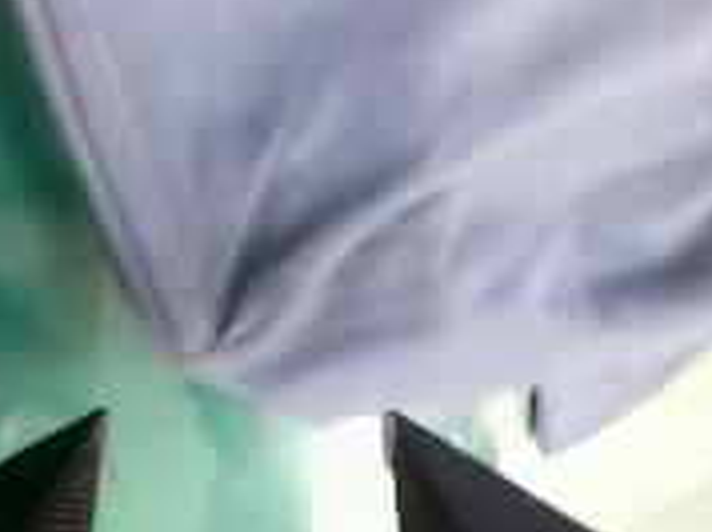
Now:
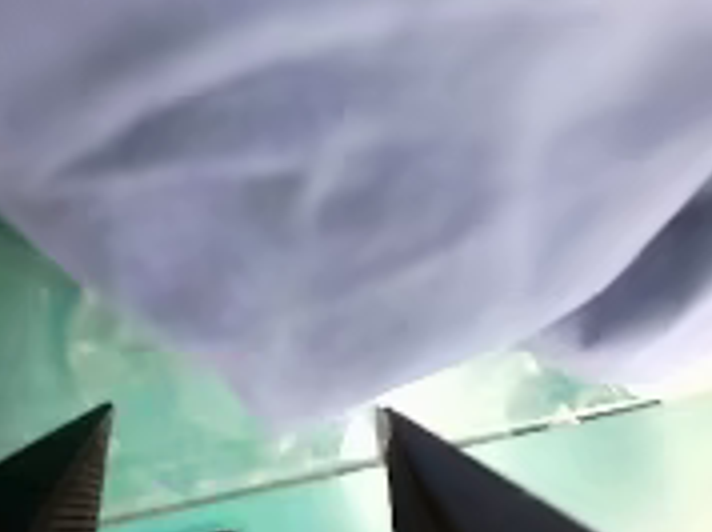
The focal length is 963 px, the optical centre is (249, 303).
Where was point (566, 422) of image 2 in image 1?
out of view
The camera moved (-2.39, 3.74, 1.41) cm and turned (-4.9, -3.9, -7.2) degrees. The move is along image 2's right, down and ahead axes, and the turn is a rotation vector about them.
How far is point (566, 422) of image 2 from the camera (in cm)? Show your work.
In image 1: out of view, so can't triangulate
Depth by eye: about 32.3 cm
